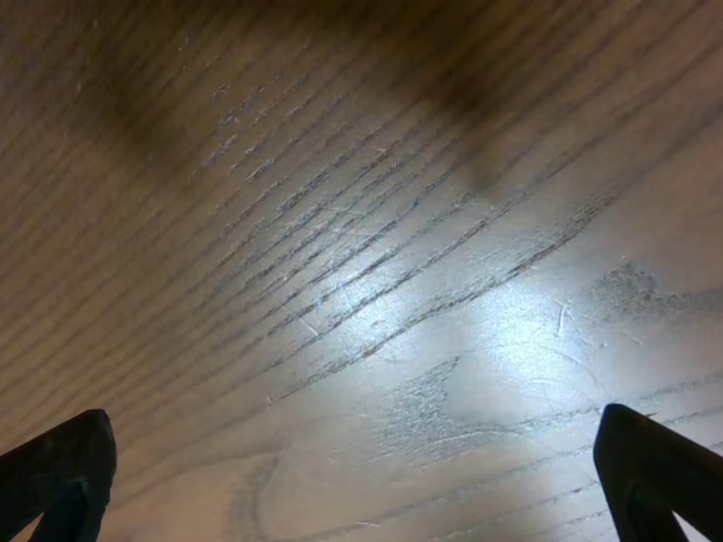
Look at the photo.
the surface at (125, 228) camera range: 136 mm
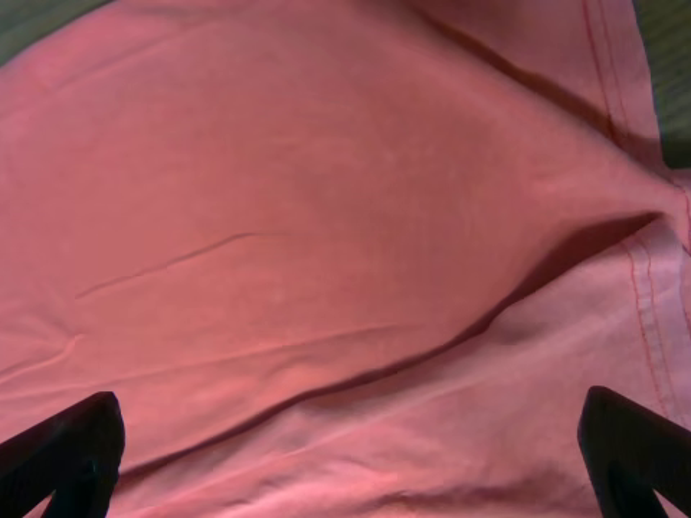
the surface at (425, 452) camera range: 257 mm
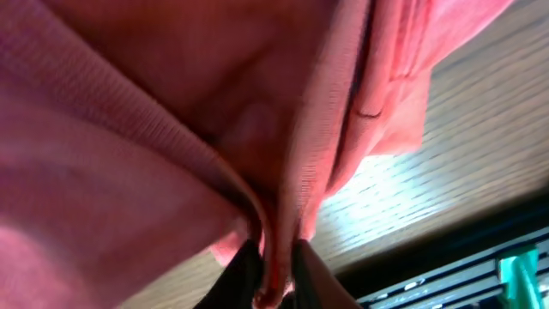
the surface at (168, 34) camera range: 109 mm
